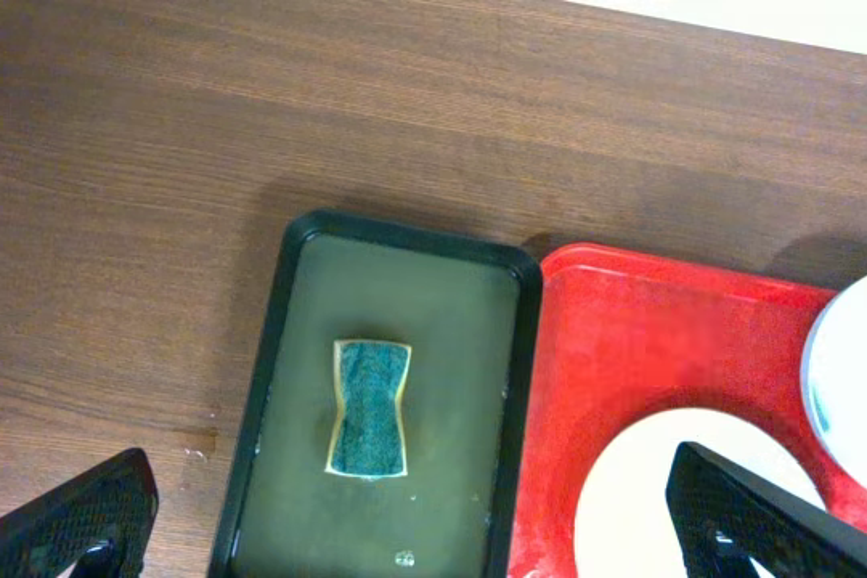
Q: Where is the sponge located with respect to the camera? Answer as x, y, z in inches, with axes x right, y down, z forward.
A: [-1.2, 1.9, 14.2]
